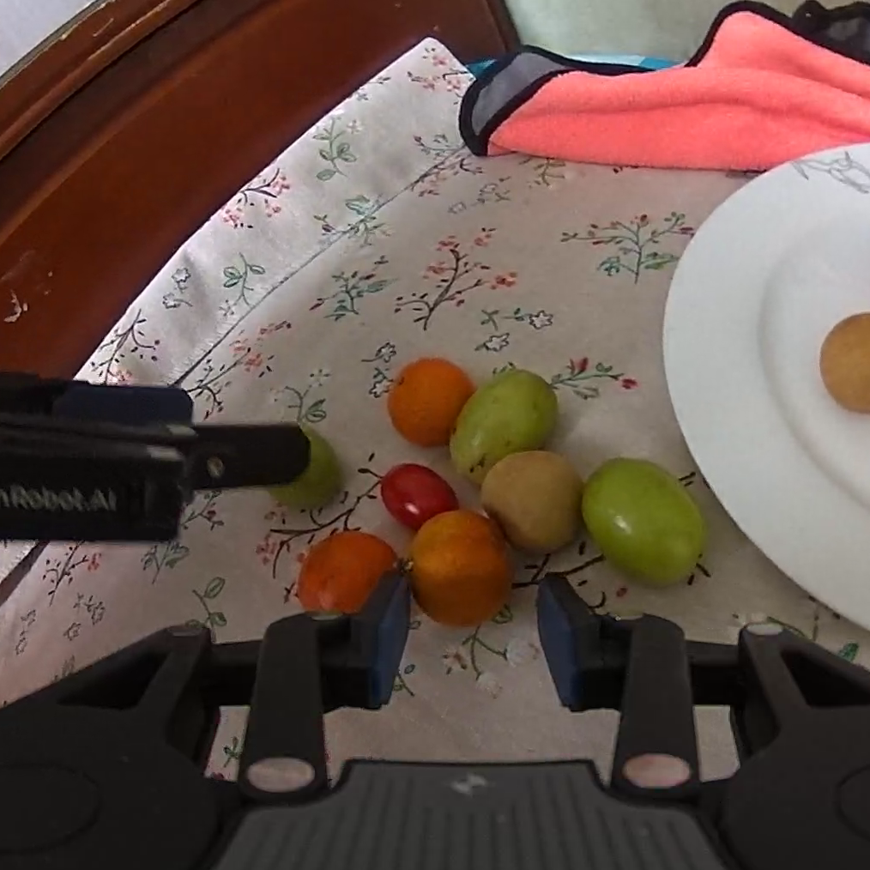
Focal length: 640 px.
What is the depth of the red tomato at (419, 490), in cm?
20.3
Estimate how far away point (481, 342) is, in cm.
23.6
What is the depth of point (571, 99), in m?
0.26
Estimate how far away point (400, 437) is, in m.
0.22
